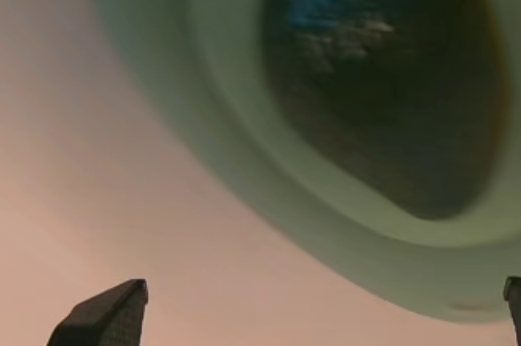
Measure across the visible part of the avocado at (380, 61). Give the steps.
True size: about 7.0 cm
Opposite edges: (278, 101), (489, 19)
Size in the image = sqrt((489 - 278)^2 + (101 - 19)^2) = 226 px
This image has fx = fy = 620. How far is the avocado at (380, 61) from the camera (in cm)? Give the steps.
Distance from the camera = focal length * true size / size in the image = 620 * 7.0 / 226 = 19.2 cm
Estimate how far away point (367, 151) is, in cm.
20.2
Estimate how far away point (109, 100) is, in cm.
19.4
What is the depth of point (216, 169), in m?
0.200
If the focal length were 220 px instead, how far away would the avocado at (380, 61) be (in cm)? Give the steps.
Distance from the camera = focal length * true size / size in the image = 220 * 7.0 / 226 = 6.8 cm
